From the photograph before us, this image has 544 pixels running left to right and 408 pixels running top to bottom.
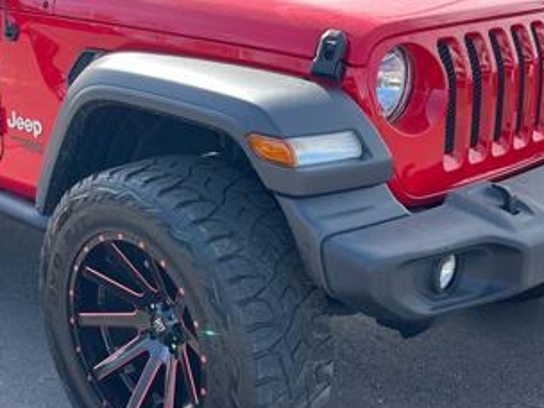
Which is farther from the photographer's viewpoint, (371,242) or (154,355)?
(154,355)

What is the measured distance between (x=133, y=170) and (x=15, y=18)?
89cm

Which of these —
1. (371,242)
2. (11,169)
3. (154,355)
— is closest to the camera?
(371,242)

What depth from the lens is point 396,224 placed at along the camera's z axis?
233 cm

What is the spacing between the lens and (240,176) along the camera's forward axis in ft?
8.44

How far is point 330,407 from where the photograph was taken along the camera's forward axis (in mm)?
3268

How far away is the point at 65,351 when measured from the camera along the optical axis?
2857mm

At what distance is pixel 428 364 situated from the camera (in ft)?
11.8

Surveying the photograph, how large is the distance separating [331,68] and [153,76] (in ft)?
1.65

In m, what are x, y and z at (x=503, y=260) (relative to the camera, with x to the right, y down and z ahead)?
(0.58, 0.14, 2.46)

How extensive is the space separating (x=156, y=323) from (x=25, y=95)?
3.33ft

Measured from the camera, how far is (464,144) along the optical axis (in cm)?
266

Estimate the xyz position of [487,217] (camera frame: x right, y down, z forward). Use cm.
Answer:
(55, 3, 247)

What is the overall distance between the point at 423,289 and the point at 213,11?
94cm

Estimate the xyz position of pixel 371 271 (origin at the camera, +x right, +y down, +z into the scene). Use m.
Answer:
(0.23, 0.15, 2.20)

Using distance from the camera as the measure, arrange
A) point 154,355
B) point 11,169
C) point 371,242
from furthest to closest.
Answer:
point 11,169, point 154,355, point 371,242

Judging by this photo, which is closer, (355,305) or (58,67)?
(355,305)

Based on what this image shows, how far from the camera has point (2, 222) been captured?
499cm

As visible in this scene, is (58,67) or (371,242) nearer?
(371,242)

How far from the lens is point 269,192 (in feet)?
8.27

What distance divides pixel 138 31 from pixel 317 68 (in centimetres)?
67

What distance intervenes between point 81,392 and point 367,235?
44.1 inches

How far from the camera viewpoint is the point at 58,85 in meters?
3.03
